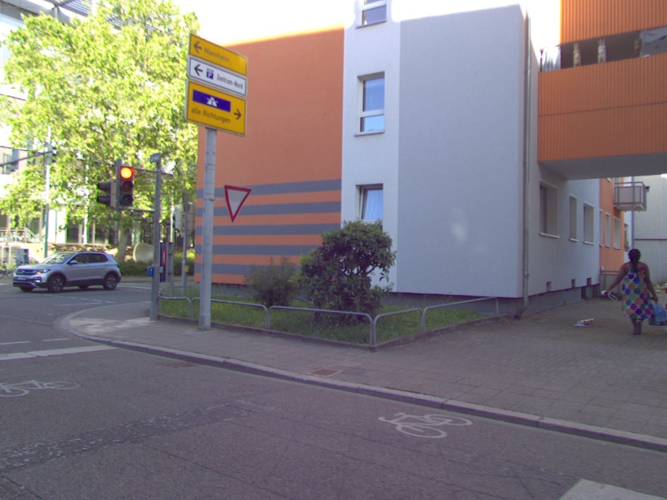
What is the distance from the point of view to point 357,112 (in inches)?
582

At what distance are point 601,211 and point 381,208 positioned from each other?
12.1m

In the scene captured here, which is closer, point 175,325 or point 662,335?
point 662,335

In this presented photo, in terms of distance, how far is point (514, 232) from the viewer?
12.4 m

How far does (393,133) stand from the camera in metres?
14.0

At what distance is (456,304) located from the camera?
35.9 ft

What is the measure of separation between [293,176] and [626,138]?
8266 mm

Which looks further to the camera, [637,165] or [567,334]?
[637,165]

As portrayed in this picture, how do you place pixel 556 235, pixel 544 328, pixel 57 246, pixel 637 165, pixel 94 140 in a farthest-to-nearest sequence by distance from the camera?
pixel 57 246 → pixel 94 140 → pixel 556 235 → pixel 637 165 → pixel 544 328

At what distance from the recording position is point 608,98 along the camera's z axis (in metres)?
12.8

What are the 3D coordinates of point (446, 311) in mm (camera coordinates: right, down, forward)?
(2310, 1220, 11646)

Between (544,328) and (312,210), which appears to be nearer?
(544,328)

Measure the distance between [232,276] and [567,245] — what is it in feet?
32.4

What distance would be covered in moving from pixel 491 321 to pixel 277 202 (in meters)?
6.98

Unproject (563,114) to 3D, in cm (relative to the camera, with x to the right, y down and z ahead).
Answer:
(545, -312, 1337)

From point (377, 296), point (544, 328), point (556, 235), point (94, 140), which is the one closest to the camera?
point (377, 296)

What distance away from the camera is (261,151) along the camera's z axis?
16.4 m

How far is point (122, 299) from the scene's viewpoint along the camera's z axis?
788 inches

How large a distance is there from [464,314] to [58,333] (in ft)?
26.3

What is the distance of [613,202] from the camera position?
983 inches

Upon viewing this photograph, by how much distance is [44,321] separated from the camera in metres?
13.1

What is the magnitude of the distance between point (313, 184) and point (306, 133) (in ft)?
4.58

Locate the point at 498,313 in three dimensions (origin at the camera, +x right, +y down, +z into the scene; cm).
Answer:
(358, 134, 1237)
